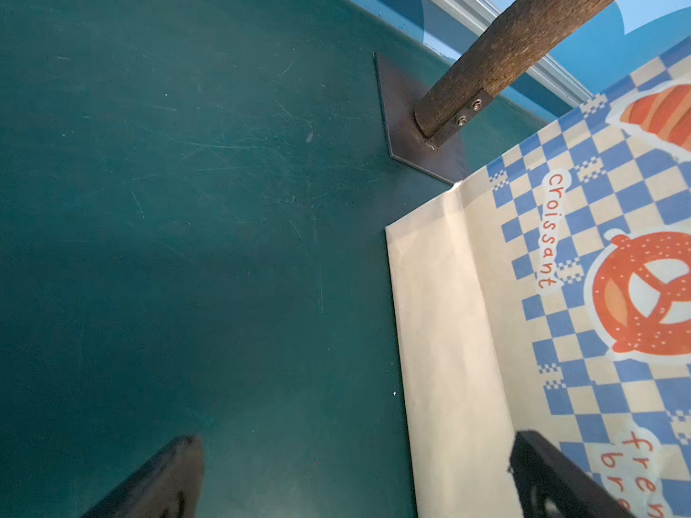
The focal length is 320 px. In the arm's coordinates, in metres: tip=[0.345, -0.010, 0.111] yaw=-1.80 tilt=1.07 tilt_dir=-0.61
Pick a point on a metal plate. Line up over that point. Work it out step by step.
Metal plate: pixel (443, 162)
Where the gripper would land: (252, 430)
Error right in the picture ≈ 0.180 m
Error up in the picture ≈ 0.254 m
Picture right, in the arm's axes = (cos(yaw), sin(yaw)) = (cos(-1.80), sin(-1.80)) = (-0.227, -0.974)
Picture up, in the arm's axes = (-sin(yaw), cos(yaw)) = (0.974, -0.227)
Move = error right × picture right + error up × picture up = 0.180 × (-0.227, -0.974) + 0.254 × (0.974, -0.227) = (0.207, -0.233) m
Goal = tip + move = (0.345, -0.010) + (0.207, -0.233) = (0.552, -0.243) m
Distance to move = √(0.207² + (-0.233)²) = 0.312 m
Lined up before the move (within 0.02 m)? 0.312 ≥ 0.02, so no
